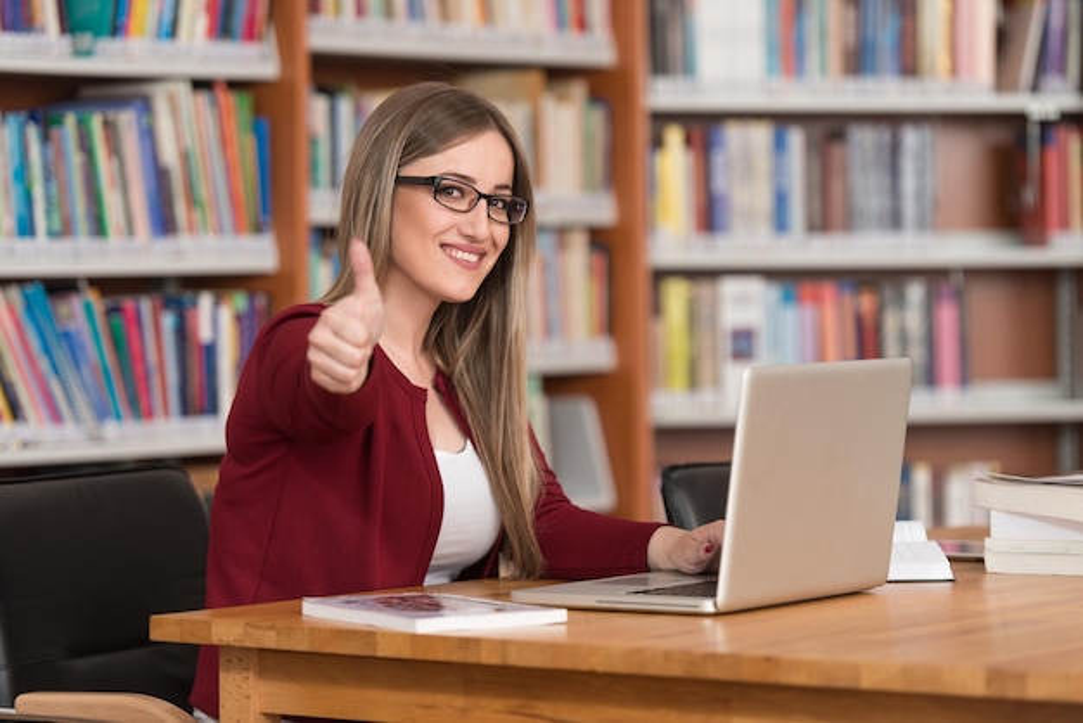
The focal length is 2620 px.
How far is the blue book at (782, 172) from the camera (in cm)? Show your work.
Edge pixels: (782, 124), (781, 233)
Actual span: about 26.3 cm
Apparent span = sqrt((782 - 781)^2 + (233 - 124)^2) = 109 px
Depth = focal length * actual span / apparent span = 2620 * 26.3 / 109 = 632.2 cm
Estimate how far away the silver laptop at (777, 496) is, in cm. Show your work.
Edge pixels: (511, 593), (888, 575)
Actual span: about 37.0 cm
Apparent span = sqrt((888 - 511)^2 + (593 - 575)^2) = 377 px
Depth = focal length * actual span / apparent span = 2620 * 37.0 / 377 = 257.1 cm
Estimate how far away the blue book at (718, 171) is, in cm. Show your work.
Edge pixels: (718, 123), (720, 232)
Actual span: about 26.3 cm
Apparent span = sqrt((720 - 718)^2 + (232 - 123)^2) = 109 px
Depth = focal length * actual span / apparent span = 2620 * 26.3 / 109 = 632.2 cm
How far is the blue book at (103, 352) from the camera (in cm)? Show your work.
Edge pixels: (87, 287), (123, 419)
Actual span: about 26.4 cm
Apparent span = sqrt((123 - 87)^2 + (419 - 287)^2) = 137 px
Depth = focal length * actual span / apparent span = 2620 * 26.4 / 137 = 504.9 cm
